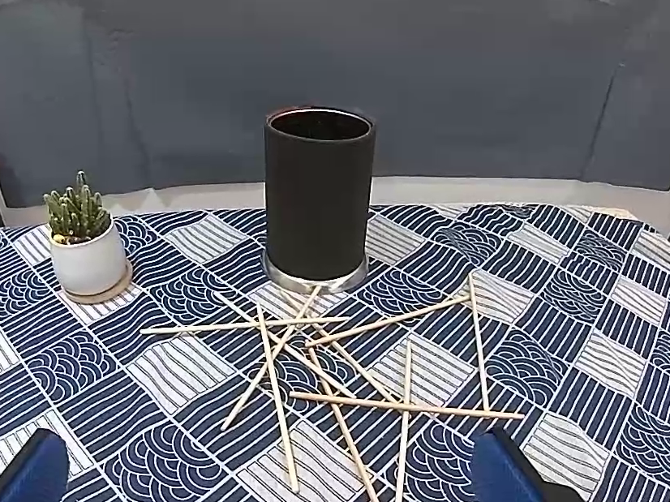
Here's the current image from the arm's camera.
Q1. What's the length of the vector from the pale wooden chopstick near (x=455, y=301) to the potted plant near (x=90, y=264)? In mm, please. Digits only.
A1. 370

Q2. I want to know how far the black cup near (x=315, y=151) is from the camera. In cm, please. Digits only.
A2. 42.1

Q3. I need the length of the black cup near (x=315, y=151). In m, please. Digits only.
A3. 0.182

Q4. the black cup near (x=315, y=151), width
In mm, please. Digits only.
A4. 101

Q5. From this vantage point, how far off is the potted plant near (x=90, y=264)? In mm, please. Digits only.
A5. 474

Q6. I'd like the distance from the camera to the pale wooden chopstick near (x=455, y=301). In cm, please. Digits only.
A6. 48.8

